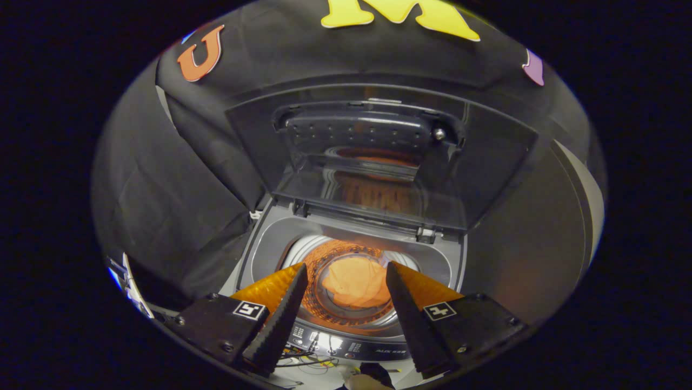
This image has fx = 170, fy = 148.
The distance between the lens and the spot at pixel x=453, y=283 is 0.189 m.
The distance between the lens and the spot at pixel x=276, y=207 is 0.293 m.
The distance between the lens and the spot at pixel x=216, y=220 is 0.815 m.
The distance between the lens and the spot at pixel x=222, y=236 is 0.893 m.
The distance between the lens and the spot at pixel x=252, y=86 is 0.353 m.
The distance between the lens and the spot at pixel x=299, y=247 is 0.320 m.
